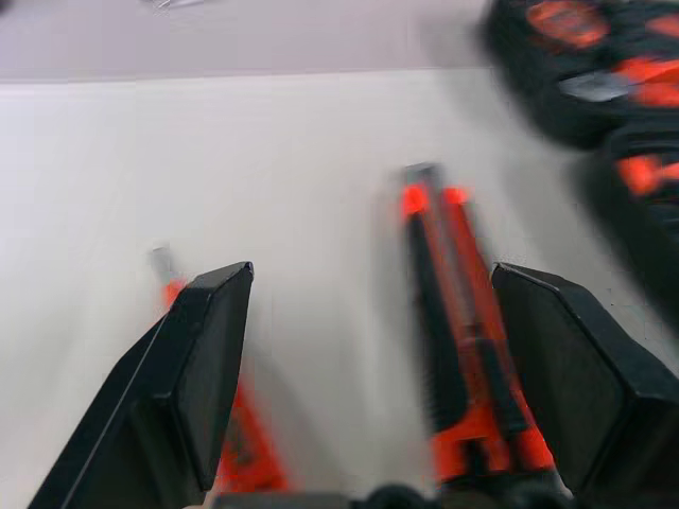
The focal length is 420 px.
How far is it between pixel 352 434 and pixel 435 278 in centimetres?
4.9

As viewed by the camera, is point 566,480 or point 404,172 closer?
point 566,480

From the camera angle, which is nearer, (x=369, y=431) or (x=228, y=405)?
(x=228, y=405)

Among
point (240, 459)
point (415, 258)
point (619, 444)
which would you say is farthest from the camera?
point (415, 258)

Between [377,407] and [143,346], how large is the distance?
6.6 centimetres

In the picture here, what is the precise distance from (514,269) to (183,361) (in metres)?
0.07

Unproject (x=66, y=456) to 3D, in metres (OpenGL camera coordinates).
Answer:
(-0.036, -0.027, -0.055)

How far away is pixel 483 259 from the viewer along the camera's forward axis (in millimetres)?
129

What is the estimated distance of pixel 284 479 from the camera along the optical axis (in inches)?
3.77

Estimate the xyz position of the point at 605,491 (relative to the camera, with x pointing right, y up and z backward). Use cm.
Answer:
(4.1, -3.7, -6.4)

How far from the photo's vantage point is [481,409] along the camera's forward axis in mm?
99

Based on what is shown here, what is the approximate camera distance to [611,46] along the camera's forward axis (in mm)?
214

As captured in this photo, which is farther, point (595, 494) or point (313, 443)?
point (313, 443)

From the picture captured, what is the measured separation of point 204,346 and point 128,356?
1.1 centimetres

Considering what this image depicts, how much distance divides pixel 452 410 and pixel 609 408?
0.142 ft

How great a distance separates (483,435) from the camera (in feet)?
0.32

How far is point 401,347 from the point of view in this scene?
121 mm

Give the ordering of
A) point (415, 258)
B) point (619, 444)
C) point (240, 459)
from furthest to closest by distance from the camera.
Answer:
1. point (415, 258)
2. point (240, 459)
3. point (619, 444)

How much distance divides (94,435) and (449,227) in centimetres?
11.0

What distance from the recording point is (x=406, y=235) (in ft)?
0.45

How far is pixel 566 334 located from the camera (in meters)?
0.07

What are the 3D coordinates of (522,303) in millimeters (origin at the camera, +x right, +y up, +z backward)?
(38, -10, -88)

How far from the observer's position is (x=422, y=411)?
11.2 cm
